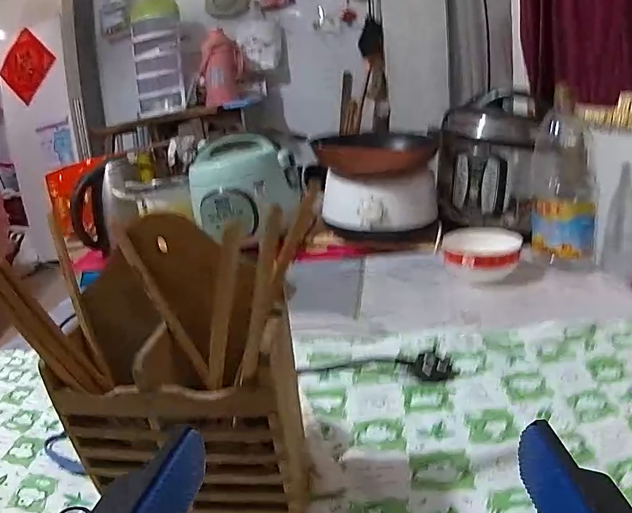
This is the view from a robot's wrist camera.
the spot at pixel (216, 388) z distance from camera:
23.8 centimeters
